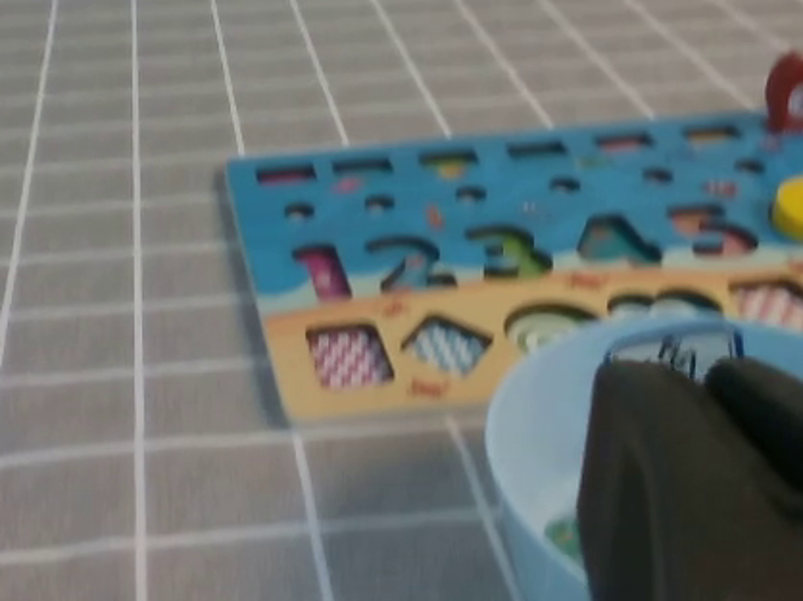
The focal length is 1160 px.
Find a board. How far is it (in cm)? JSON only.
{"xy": [413, 264], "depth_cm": 43.0}
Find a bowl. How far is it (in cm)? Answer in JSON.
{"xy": [542, 402], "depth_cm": 31.5}
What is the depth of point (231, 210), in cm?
48.0
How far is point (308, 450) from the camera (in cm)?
35.0
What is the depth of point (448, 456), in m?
0.345
